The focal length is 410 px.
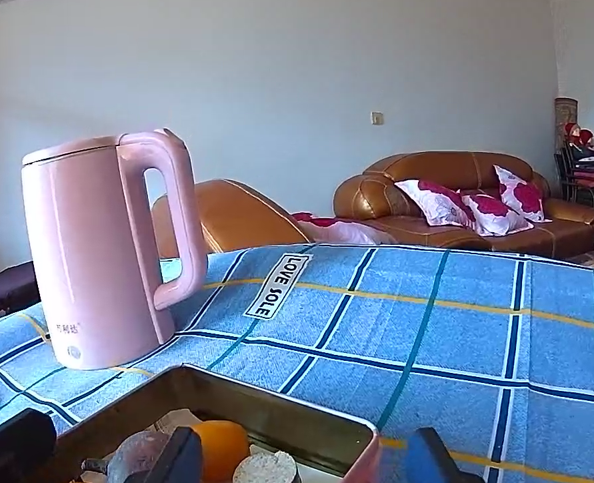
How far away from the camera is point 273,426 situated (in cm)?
22.0

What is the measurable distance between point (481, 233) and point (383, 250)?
2006 mm

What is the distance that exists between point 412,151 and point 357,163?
1.581 feet

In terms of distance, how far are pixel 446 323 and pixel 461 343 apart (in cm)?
2.6

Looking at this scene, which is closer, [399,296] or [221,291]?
[399,296]

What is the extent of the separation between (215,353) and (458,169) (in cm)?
273.7

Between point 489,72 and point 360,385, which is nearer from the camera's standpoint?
point 360,385

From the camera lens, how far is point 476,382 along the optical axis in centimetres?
25.8

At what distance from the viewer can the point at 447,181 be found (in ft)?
8.569

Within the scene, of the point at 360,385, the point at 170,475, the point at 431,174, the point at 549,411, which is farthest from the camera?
the point at 431,174

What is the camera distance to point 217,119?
2.273 metres

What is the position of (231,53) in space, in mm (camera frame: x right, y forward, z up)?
(-379, 2239, 1133)

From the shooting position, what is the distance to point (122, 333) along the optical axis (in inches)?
13.89

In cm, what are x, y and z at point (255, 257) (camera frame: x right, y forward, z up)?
(-4.8, 47.2, -1.8)

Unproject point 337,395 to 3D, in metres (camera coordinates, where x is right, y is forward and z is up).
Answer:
(0.028, 0.271, -0.107)

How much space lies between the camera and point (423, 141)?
2894mm

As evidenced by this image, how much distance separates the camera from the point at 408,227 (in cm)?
210.5

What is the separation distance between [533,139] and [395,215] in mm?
2216

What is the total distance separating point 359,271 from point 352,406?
165 millimetres

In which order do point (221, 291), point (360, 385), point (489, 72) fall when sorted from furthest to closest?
point (489, 72), point (221, 291), point (360, 385)

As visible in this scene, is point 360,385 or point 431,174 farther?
point 431,174

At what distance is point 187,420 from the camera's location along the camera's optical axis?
0.253 m

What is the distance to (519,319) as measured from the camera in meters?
0.299
